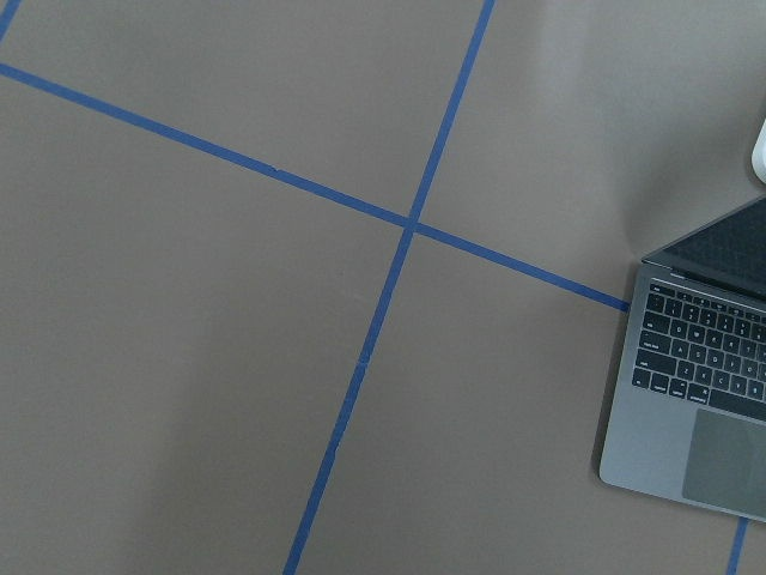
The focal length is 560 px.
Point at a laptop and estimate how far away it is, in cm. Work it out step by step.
Position in the image: (685, 440)
Endpoints: (682, 238), (682, 501)
Apparent size = 501 − 238 = 263 px
Physical size ≈ 24.6 cm
Depth = focal length × physical size ÷ apparent size = 560 × 24.6 ÷ 263 = 52.4 cm
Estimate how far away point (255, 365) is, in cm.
48.6
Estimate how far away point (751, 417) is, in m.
0.537
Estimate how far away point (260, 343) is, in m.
0.489
